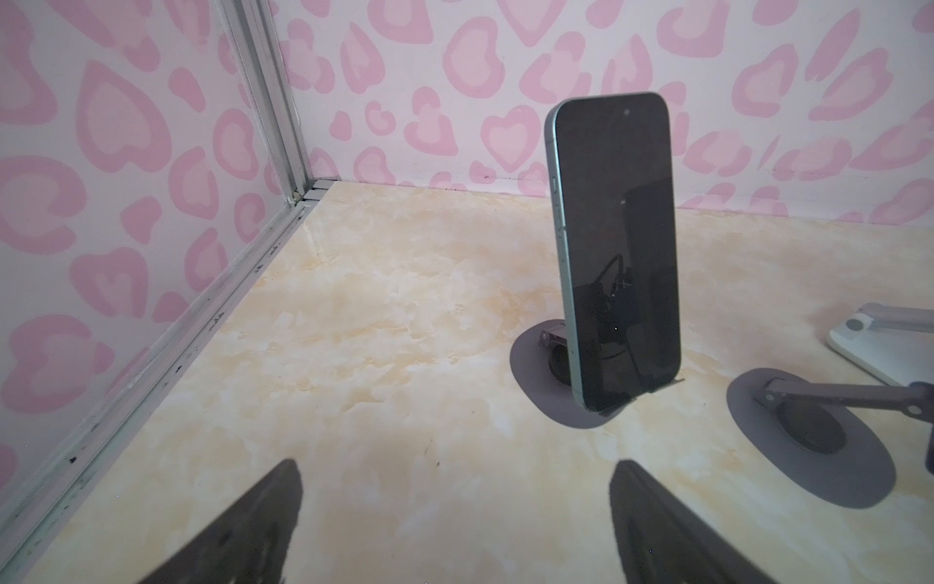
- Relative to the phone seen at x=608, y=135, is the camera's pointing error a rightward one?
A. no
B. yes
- A.
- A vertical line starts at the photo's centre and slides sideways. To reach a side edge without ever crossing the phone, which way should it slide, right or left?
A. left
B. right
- A.
